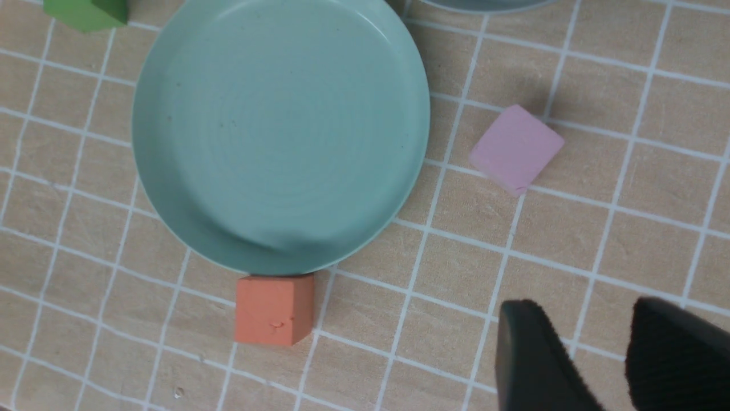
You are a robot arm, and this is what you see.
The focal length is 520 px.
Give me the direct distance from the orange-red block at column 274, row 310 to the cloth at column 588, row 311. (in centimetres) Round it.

18

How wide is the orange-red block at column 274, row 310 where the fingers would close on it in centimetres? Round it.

5

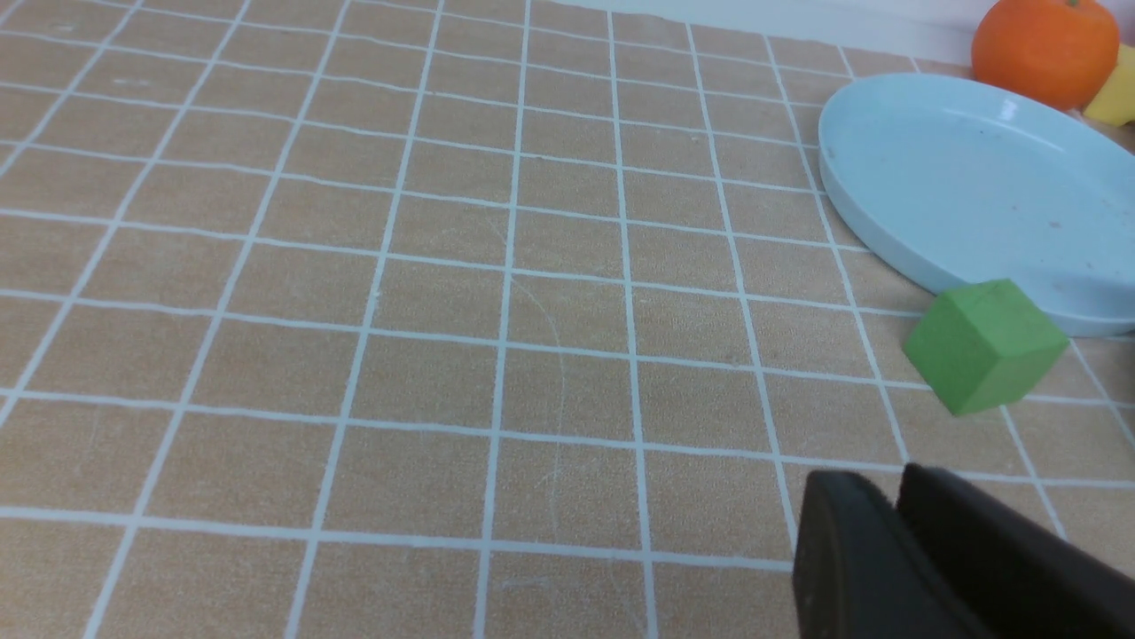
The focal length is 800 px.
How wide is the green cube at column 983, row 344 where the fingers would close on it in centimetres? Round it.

5

